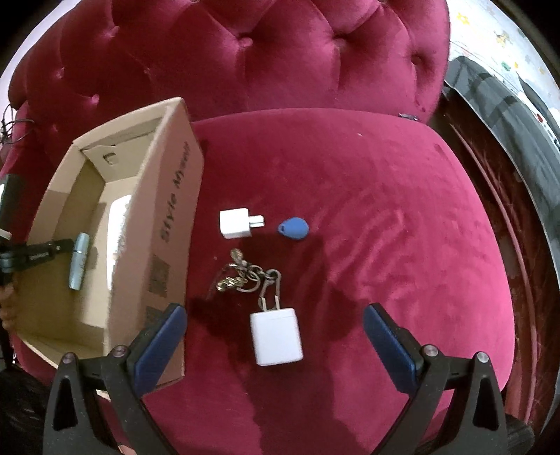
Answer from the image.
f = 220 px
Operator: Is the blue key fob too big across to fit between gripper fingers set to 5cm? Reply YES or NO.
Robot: NO
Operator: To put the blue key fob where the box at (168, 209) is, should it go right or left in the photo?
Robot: left
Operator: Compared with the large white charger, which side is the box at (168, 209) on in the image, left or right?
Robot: left
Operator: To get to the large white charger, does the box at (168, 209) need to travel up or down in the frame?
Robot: down
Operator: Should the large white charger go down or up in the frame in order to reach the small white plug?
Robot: up
